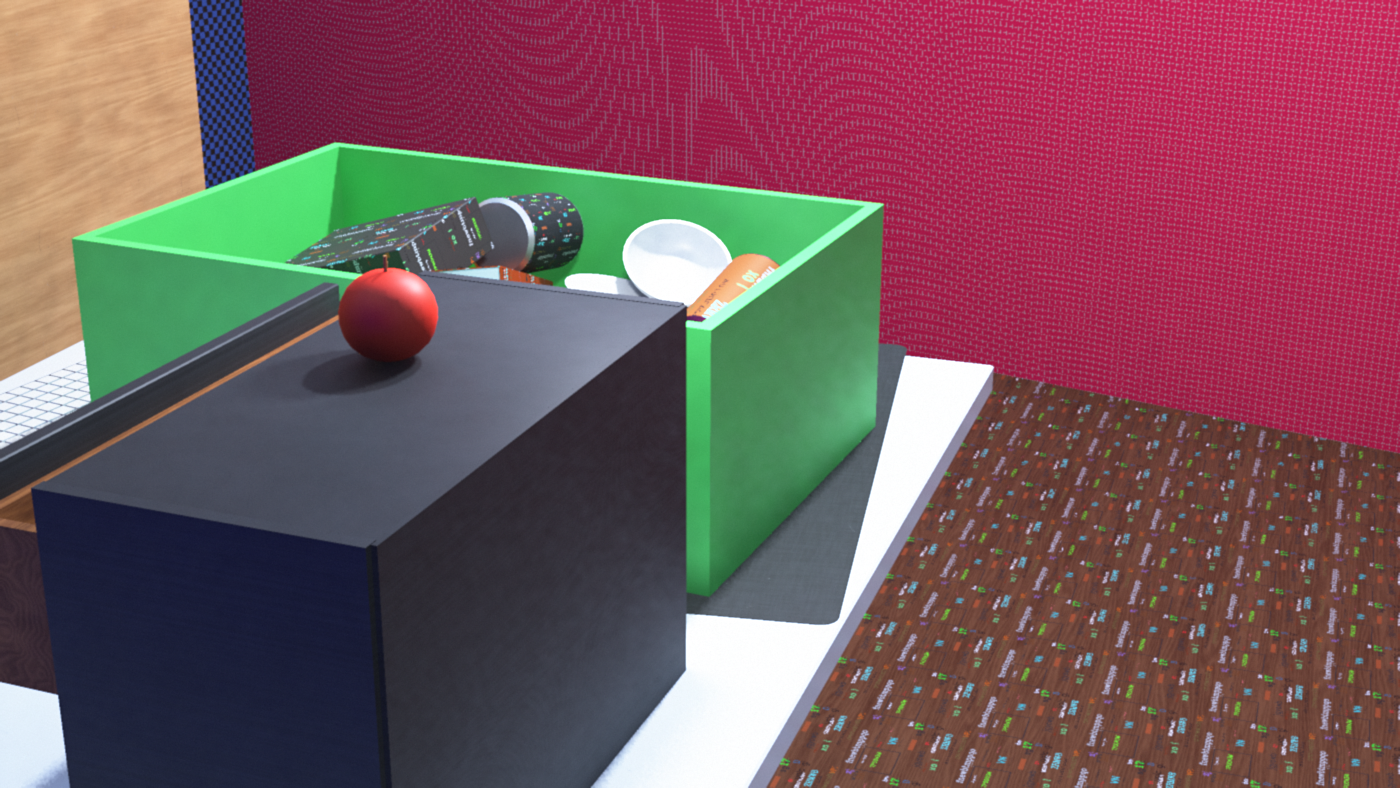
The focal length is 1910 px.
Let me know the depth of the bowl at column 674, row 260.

1.77 m

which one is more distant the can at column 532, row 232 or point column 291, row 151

point column 291, row 151

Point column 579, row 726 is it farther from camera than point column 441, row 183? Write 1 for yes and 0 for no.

0

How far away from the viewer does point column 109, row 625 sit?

1.00 m

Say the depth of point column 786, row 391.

1.59 m

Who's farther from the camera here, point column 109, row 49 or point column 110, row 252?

point column 109, row 49

